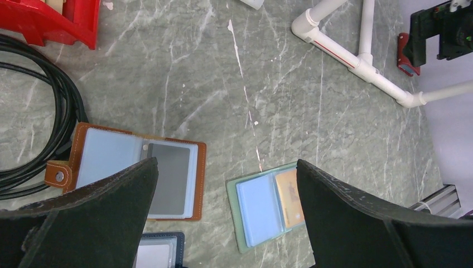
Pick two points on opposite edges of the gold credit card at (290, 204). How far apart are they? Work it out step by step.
True span ~ 8.9 cm
Opposite edges: (285, 171), (294, 226)
Apparent span = sqrt((294 - 285)**2 + (226 - 171)**2) = 56 px
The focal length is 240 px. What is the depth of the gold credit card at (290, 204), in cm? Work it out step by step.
Distance = focal length * true span / apparent span = 240 * 8.9 / 56 = 38.1 cm
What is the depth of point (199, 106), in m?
0.35
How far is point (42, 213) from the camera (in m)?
0.07
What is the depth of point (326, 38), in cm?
46.5
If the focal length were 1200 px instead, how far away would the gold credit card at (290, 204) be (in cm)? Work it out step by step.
Distance = focal length * true span / apparent span = 1200 * 8.9 / 56 = 190.7 cm
